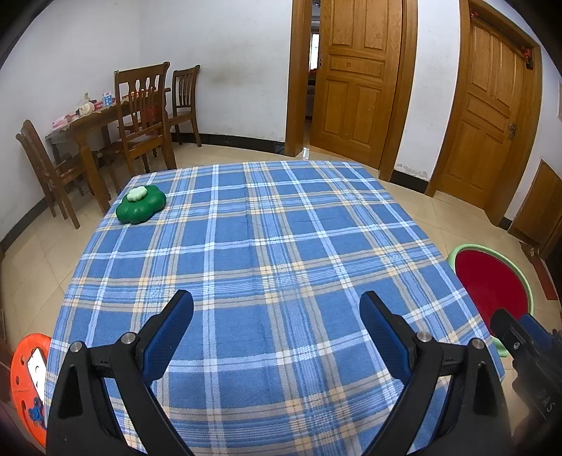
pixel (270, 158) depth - 185 centimetres
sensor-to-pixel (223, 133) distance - 200 centimetres
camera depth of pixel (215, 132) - 202 centimetres
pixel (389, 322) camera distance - 8 centimetres
